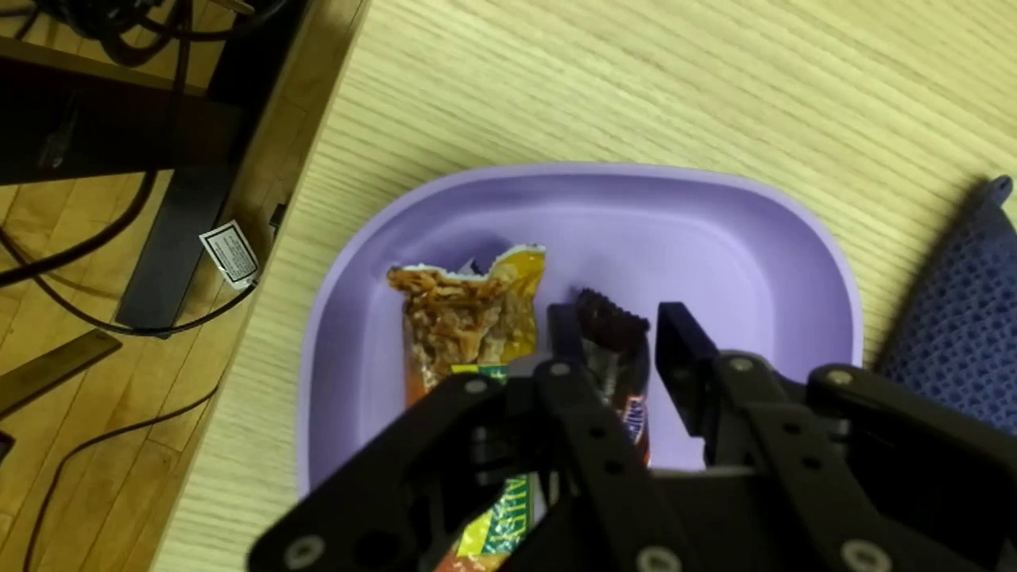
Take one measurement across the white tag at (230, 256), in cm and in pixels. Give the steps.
Real size ≈ 5.3 cm
Edge pixels: (216, 265), (250, 245)
Size in the image = √((250 - 216)² + (265 - 245)²) = 39 px
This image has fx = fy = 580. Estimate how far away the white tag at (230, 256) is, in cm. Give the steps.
Depth = focal length · real size / size in the image = 580 · 5.3 / 39 = 78.8 cm
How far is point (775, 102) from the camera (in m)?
0.203
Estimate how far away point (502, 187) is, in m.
0.172
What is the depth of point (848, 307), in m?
0.196
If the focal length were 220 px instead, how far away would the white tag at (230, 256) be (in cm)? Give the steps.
Depth = focal length · real size / size in the image = 220 · 5.3 / 39 = 29.9 cm
